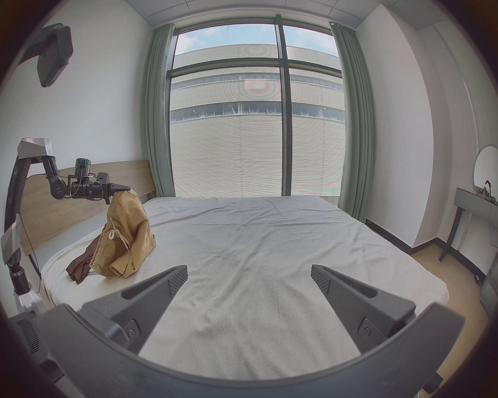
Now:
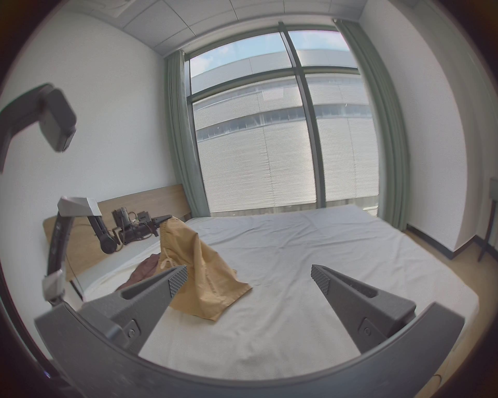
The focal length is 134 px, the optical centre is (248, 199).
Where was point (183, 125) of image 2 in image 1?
[158, 98]
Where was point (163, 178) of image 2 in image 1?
[130, 151]
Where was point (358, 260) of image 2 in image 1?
[317, 239]
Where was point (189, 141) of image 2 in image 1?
[162, 116]
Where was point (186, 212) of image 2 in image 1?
[150, 191]
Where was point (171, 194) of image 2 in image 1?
[136, 169]
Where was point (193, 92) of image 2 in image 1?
[174, 67]
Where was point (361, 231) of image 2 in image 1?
[321, 216]
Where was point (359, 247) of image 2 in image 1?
[319, 229]
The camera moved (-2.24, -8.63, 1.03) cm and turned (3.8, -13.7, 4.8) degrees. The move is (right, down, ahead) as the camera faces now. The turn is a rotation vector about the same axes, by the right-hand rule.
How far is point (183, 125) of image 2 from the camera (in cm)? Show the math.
In image 1: (158, 98)
Lens distortion: too large to triangulate
Depth ≈ 141.6 cm
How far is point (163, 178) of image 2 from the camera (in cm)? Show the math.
In image 1: (130, 151)
Lens distortion: too large to triangulate
Depth ≈ 142.7 cm
